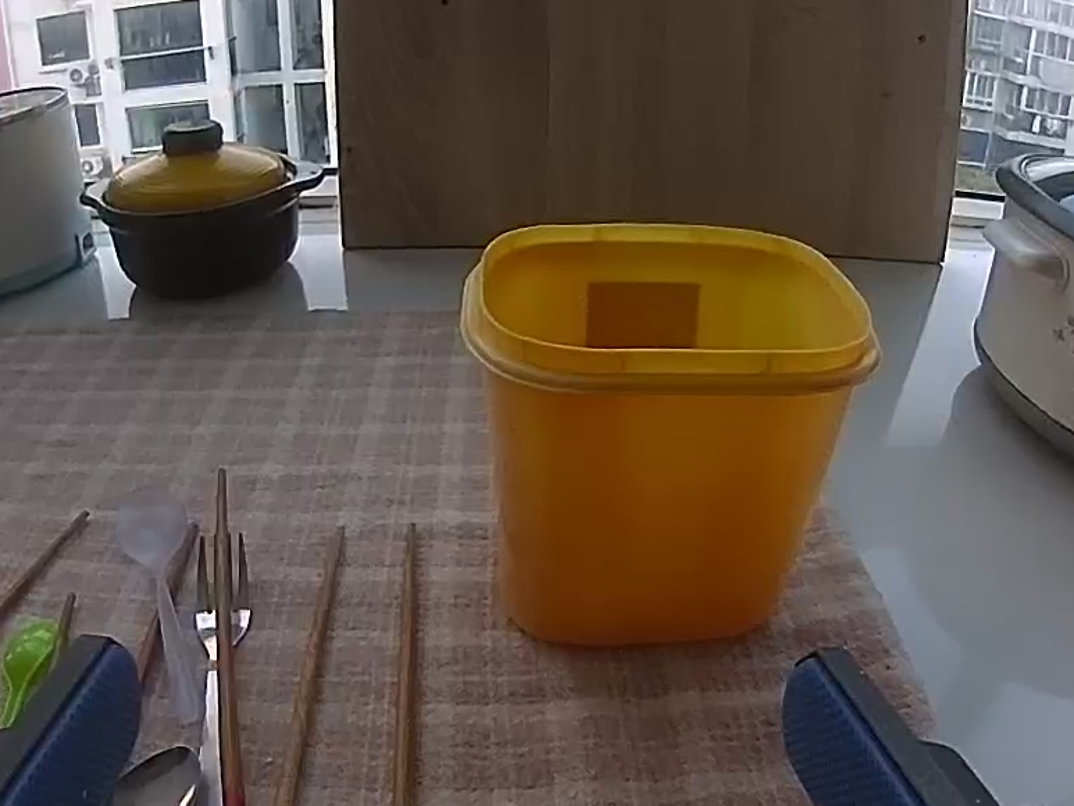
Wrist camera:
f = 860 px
If the yellow lid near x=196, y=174 were knocked straight sideways toward the farther of the photo's left and right edges, which edge would it head for, right or left?

right

Would it be wrong to say the yellow lid is in the right half of the picture?

yes

